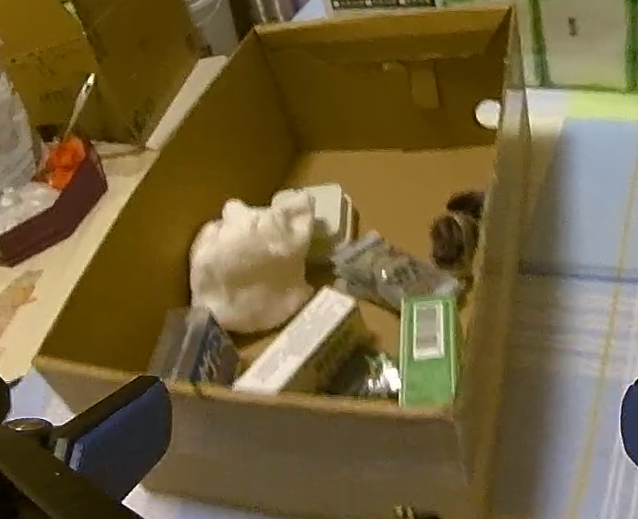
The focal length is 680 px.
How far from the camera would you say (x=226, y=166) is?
1.668 feet

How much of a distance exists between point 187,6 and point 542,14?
3.972 feet

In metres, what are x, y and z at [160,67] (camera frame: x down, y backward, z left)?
(-0.411, -1.441, 0.351)

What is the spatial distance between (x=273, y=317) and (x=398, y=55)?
219 mm

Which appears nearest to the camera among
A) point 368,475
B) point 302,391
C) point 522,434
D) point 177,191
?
point 368,475

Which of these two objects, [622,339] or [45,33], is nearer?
[622,339]

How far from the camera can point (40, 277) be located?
1.075m

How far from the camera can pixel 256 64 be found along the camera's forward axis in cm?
54.2

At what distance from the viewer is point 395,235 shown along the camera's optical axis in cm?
51.2

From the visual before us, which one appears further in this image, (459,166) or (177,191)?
(459,166)

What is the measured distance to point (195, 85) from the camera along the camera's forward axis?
1514 millimetres

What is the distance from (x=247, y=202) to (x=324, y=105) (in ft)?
0.355

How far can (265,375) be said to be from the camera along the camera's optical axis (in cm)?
40.0

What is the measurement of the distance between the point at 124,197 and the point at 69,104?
27.1 cm

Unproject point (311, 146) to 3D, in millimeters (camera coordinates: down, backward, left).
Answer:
(-99, -608, 8)

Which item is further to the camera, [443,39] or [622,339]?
[443,39]

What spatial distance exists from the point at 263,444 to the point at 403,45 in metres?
0.327

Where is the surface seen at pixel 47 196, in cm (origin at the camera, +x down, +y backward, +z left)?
(-10.2, -112.5, 46.8)

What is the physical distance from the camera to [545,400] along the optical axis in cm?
38.1

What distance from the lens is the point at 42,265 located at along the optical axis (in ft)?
3.602

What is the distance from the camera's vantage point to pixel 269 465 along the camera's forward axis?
319mm

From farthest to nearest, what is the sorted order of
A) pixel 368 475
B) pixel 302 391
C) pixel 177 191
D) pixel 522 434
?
pixel 177 191, pixel 302 391, pixel 522 434, pixel 368 475

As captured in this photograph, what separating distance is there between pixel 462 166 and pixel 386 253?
0.411ft
